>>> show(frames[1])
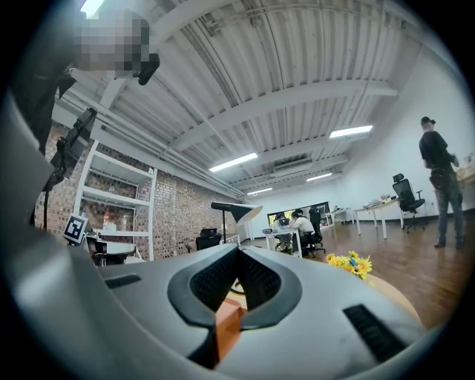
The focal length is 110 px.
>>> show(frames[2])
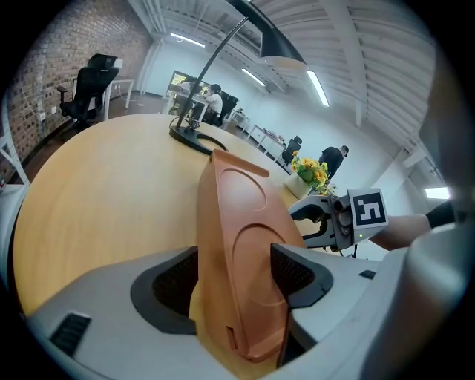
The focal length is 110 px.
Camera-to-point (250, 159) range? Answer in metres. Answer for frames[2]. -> 0.56 m
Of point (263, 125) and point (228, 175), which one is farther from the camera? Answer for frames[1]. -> point (228, 175)
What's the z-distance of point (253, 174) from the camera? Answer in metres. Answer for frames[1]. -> 4.43 m
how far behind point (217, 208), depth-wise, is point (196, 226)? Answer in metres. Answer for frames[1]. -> 2.17 m
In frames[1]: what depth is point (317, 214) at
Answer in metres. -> 2.28 m
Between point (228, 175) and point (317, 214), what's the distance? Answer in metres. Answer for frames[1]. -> 3.10 m
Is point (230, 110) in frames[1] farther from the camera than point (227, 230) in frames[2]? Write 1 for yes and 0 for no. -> 1
